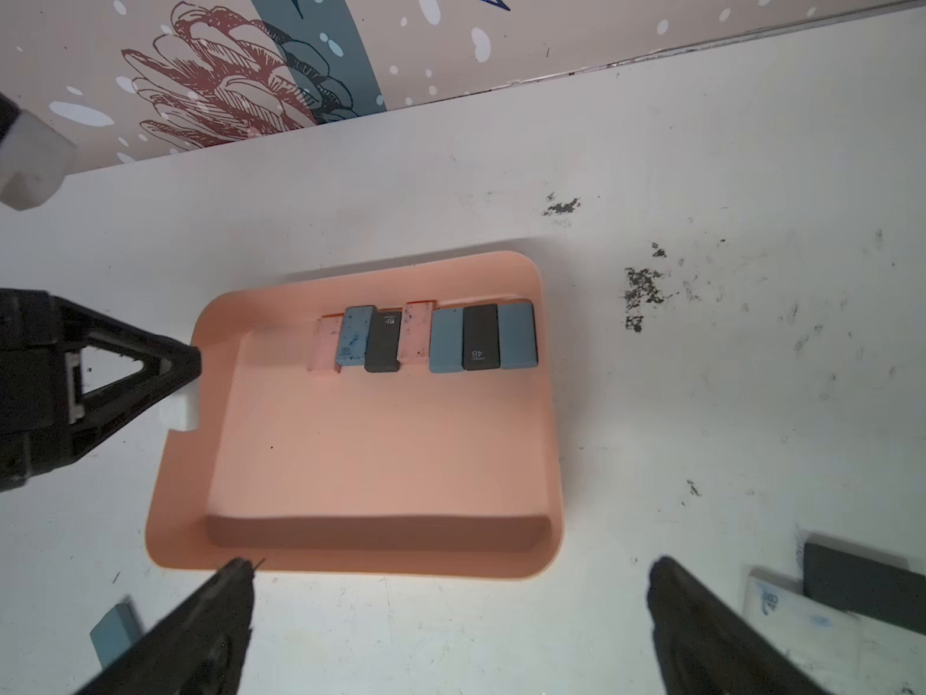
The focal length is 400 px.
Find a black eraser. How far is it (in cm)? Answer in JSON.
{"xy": [862, 586], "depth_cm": 19.4}
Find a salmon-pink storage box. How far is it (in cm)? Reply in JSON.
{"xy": [353, 470], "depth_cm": 28.5}
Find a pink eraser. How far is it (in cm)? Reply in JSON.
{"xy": [416, 312], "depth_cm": 30.7}
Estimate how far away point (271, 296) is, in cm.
31.9
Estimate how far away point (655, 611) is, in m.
0.092
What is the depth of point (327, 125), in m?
0.430
